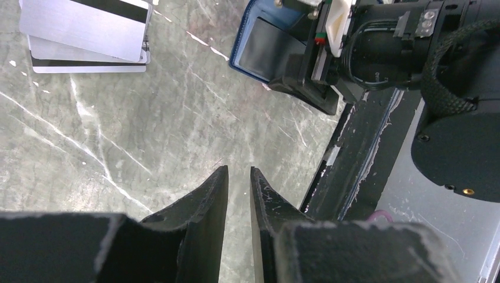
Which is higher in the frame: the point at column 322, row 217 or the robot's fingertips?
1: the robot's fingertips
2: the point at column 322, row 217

1

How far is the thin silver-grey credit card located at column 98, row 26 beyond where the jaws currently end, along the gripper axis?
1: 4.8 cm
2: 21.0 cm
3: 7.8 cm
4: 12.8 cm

4

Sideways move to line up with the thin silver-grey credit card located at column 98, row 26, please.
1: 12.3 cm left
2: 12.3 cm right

1

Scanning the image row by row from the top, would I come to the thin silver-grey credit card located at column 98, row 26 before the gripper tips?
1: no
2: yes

2

